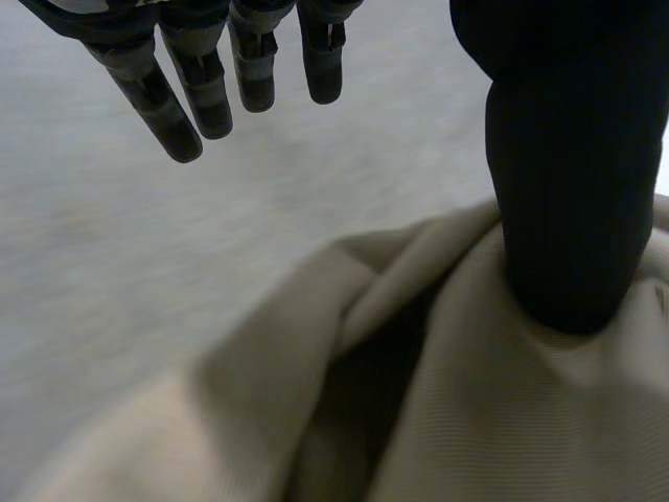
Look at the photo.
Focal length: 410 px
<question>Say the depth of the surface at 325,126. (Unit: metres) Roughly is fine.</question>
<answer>0.65 metres</answer>
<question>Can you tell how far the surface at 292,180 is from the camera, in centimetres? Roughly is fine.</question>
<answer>62 centimetres</answer>
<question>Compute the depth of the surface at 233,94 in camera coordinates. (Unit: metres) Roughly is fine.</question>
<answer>0.59 metres</answer>
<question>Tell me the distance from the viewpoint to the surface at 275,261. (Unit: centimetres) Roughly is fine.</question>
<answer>61 centimetres</answer>
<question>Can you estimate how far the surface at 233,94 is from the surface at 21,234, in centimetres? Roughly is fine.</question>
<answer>33 centimetres</answer>
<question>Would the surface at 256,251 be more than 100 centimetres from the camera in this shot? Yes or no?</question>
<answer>no</answer>
